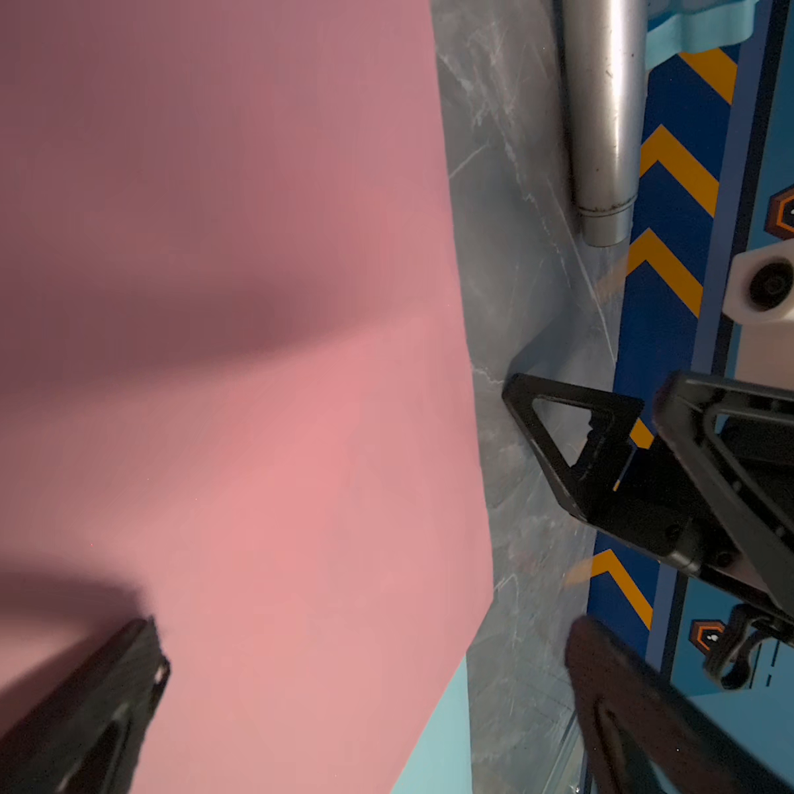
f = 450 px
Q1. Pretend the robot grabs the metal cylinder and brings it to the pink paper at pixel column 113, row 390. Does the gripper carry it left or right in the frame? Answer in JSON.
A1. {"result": "left"}

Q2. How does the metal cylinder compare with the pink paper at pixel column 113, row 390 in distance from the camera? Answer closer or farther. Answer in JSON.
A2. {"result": "farther"}

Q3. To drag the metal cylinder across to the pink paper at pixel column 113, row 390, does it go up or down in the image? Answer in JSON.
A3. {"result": "down"}

